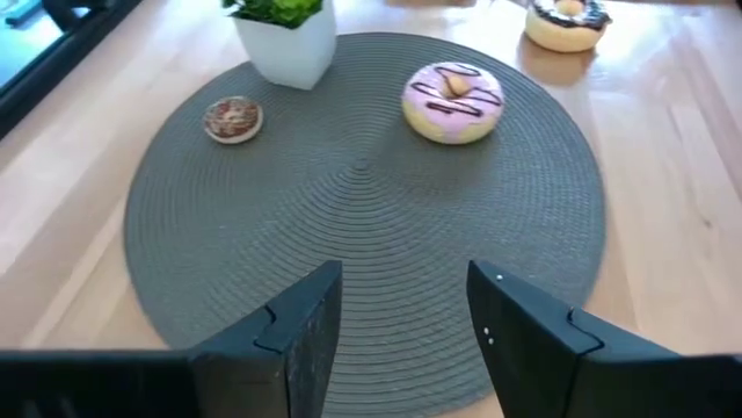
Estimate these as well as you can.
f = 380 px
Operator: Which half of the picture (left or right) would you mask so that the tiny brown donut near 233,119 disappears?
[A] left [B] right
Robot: A
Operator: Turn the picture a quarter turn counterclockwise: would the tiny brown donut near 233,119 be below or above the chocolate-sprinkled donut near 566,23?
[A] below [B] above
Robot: A
